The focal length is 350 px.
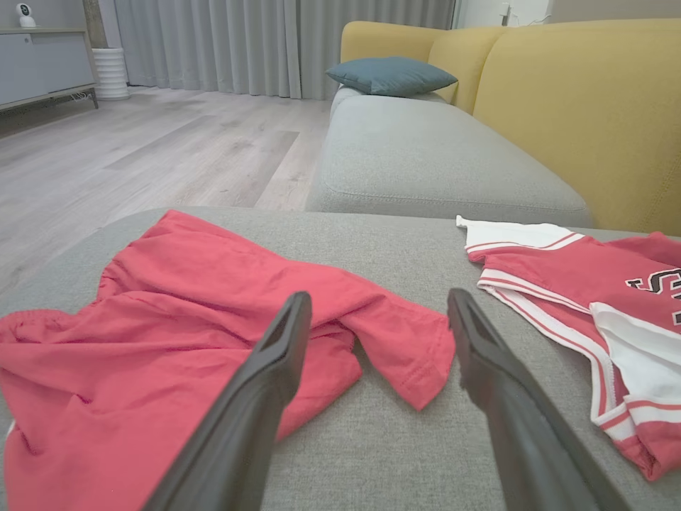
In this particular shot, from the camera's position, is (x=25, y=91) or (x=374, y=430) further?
(x=25, y=91)

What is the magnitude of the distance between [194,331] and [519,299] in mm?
256

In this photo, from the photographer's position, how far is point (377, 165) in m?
0.69

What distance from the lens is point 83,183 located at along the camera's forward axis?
1467 millimetres

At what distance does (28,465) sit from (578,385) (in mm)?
318

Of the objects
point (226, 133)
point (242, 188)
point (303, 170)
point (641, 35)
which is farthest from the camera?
point (226, 133)

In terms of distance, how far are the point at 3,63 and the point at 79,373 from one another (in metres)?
2.50

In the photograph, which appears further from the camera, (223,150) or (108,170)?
(223,150)

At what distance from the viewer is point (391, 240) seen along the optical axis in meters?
0.39

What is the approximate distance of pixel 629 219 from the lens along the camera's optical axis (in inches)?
23.63

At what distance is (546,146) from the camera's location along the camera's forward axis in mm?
881

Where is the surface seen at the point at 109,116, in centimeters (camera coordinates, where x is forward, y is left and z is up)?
(242.1, 150.5, 90.7)

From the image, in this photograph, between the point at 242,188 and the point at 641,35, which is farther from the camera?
the point at 242,188

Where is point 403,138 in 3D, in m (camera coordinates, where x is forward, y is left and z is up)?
(0.830, -0.151, 0.279)

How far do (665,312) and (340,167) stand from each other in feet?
1.85

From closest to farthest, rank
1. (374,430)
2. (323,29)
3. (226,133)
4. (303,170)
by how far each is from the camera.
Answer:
(374,430)
(303,170)
(226,133)
(323,29)

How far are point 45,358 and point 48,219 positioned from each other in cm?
126.8

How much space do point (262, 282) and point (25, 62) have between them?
2.63m

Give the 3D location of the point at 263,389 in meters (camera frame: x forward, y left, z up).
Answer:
(0.074, 0.016, -0.028)

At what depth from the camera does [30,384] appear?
213 millimetres

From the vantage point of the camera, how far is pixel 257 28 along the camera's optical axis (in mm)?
3246

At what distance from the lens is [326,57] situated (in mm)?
3359

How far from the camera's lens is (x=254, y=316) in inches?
8.93
